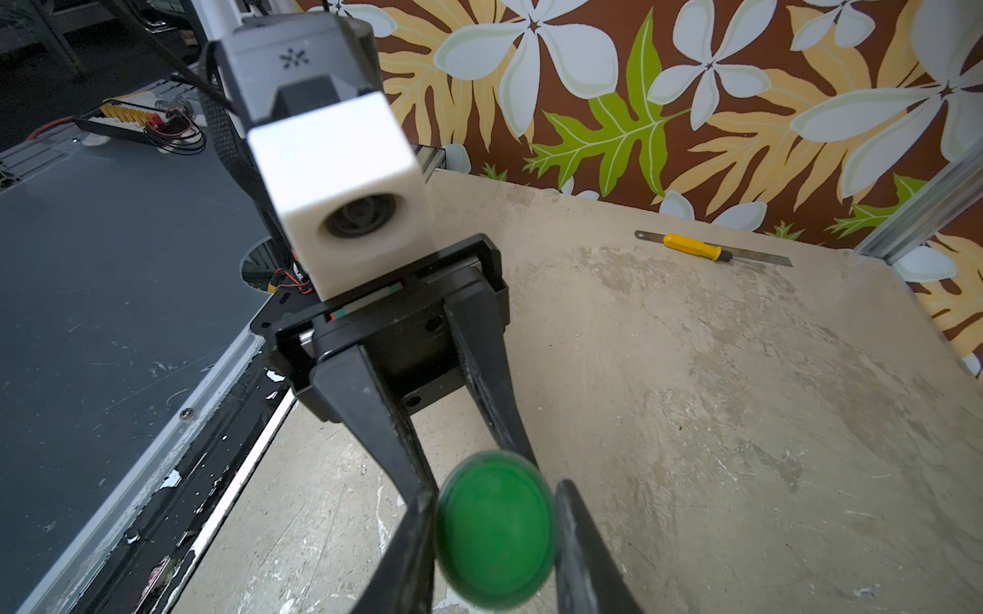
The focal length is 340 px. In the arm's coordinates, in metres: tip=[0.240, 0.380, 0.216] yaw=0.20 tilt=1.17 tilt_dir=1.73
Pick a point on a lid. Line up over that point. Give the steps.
Lid: pixel (497, 528)
Where the gripper would land: (491, 503)
Error right in the picture: about 0.001 m
Error up in the picture: about -0.006 m
Picture right, in the arm's axes = (cos(yaw), sin(yaw)) = (cos(0.20), sin(0.20)) = (0.980, 0.199)
Picture up, in the arm's axes = (-sin(yaw), cos(yaw)) = (-0.199, 0.980)
Move = error right * picture right + error up * picture up = 0.001 * (0.980, 0.199) + (-0.006) * (-0.199, 0.980) = (0.002, -0.006) m
Target = tip + move = (0.240, 0.380) + (0.002, -0.006) = (0.242, 0.374) m
Length of the move = sqrt(0.002^2 + (-0.006)^2) = 0.006 m
Lined up before moving (within 0.02 m)? 0.006 < 0.02, so yes
